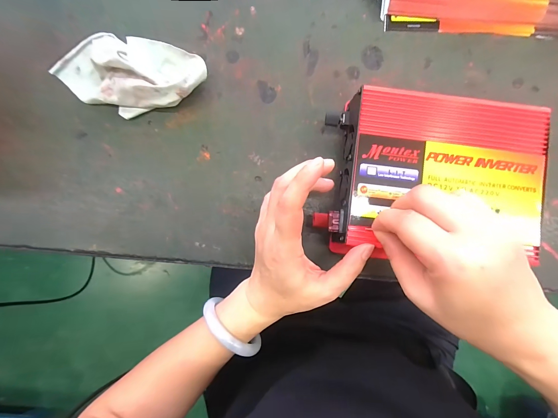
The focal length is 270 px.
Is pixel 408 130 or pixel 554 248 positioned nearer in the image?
pixel 408 130

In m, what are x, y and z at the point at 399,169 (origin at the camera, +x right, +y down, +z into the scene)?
(0.105, -0.035, 0.235)

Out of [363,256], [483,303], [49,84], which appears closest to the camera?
[483,303]

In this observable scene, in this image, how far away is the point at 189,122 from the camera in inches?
11.77

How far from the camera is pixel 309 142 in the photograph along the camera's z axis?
11.93 inches

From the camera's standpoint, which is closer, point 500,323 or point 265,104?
point 500,323

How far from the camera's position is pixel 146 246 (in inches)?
11.66

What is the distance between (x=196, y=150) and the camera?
0.978 feet

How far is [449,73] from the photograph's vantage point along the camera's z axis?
305mm

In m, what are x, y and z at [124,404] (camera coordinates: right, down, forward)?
(-0.148, 0.187, 0.257)

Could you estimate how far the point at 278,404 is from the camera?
0.715ft

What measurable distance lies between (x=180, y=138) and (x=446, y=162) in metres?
0.266

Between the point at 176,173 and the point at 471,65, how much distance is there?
354mm

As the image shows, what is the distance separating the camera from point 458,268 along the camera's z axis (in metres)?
0.157

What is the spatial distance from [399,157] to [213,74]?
217 millimetres

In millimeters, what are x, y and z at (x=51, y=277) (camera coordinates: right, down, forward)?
(-846, 254, 996)

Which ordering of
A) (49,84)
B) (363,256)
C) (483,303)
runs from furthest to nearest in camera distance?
(49,84)
(363,256)
(483,303)

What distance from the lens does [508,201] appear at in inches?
9.15

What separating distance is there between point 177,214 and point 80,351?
3.272ft

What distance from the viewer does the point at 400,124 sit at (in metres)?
0.235

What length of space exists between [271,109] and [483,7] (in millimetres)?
250

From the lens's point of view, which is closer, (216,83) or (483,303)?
(483,303)

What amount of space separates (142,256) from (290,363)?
0.199m
